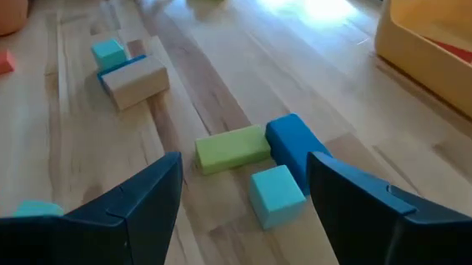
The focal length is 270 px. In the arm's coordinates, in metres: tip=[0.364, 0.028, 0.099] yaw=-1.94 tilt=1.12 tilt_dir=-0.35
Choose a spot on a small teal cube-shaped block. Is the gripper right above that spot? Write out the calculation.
Small teal cube-shaped block: at (277, 197)
Going straight down, the gripper lands at: (244, 251)
Offset right in the image ≈ 0.022 m
Offset up in the image ≈ 0.026 m
Image right, in the arm's axes = (cos(yaw), sin(yaw)) = (cos(-1.94), sin(-1.94)) = (-0.361, -0.933)
Image up, in the arm's axes = (-sin(yaw), cos(yaw)) = (0.933, -0.361)
Move = offset right × image right + offset up × image up = 0.022 × (-0.361, -0.933) + 0.026 × (0.933, -0.361) = (0.016, -0.030) m
Target = tip + move = (0.364, 0.028) + (0.016, -0.030) = (0.380, -0.002) m
Length of the move = √(0.016² + (-0.030)²) = 0.034 m
Lined up (within 0.02 m)? 0.034 ≥ 0.02, so no
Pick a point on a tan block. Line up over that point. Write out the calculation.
Tan block: at (138, 80)
Going straight down, the gripper lands at: (244, 251)
Offset right in the image ≈ -0.099 m
Offset up in the image ≈ 0.151 m
Image right, in the arm's axes = (cos(yaw), sin(yaw)) = (cos(-1.94), sin(-1.94)) = (-0.361, -0.933)
Image up, in the arm's axes = (-sin(yaw), cos(yaw)) = (0.933, -0.361)
Move = offset right × image right + offset up × image up = -0.099 × (-0.361, -0.933) + 0.151 × (0.933, -0.361) = (0.177, 0.038) m
Target = tip + move = (0.364, 0.028) + (0.177, 0.038) = (0.541, 0.066) m
Length of the move = √(0.177² + 0.038²) = 0.181 m
Already lined up (within 0.02 m)? 0.181 ≥ 0.02, so no
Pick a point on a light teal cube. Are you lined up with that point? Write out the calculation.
Light teal cube: at (32, 207)
Going straight down, the gripper lands at: (244, 251)
Offset right in the image ≈ -0.153 m
Offset up in the image ≈ 0.024 m
Image right, in the arm's axes = (cos(yaw), sin(yaw)) = (cos(-1.94), sin(-1.94)) = (-0.361, -0.933)
Image up, in the arm's axes = (-sin(yaw), cos(yaw)) = (0.933, -0.361)
Move = offset right × image right + offset up × image up = -0.153 × (-0.361, -0.933) + 0.024 × (0.933, -0.361) = (0.078, 0.134) m
Target = tip + move = (0.364, 0.028) + (0.078, 0.134) = (0.442, 0.162) m
Length of the move = √(0.078² + 0.134²) = 0.155 m
Lined up (within 0.02 m)? 0.155 ≥ 0.02, so no
